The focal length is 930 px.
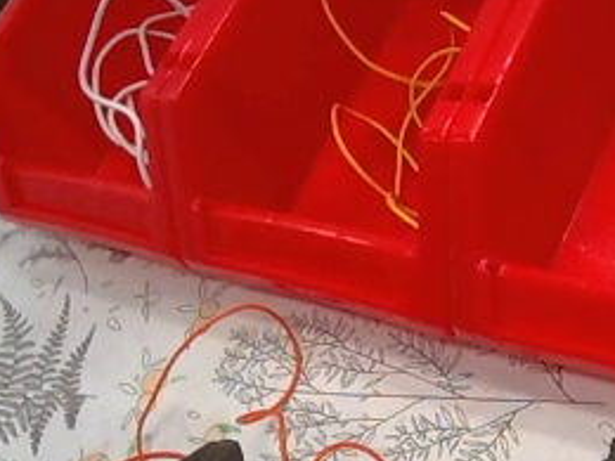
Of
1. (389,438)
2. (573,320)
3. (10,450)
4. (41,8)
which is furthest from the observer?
(41,8)

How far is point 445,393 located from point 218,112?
134mm

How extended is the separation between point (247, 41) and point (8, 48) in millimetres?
124

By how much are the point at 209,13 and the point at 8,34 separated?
0.371 ft

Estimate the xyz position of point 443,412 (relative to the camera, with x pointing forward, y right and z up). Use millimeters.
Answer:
(314, 47, -63)

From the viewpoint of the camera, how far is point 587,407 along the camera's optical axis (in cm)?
28.9

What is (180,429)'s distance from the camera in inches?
14.35

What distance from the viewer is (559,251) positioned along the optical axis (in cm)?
32.3

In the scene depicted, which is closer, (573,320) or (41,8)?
(573,320)

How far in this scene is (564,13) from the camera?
29.6cm

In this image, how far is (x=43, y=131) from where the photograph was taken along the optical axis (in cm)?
44.5

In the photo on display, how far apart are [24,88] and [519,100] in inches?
9.54

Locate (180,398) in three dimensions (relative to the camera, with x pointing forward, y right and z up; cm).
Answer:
(37.3, -5.0, -6.7)

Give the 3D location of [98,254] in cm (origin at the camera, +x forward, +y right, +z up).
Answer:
(44.4, -9.5, -1.2)

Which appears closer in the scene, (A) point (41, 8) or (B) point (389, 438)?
(B) point (389, 438)

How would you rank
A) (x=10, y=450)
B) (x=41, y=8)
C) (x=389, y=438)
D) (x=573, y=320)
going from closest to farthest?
(x=573, y=320) → (x=389, y=438) → (x=10, y=450) → (x=41, y=8)

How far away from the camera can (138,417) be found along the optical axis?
378mm

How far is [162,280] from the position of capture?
1.362ft

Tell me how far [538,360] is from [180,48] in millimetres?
172

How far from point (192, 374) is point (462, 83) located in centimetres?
16.7

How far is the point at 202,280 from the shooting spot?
1.324ft

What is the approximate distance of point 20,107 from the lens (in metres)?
0.44
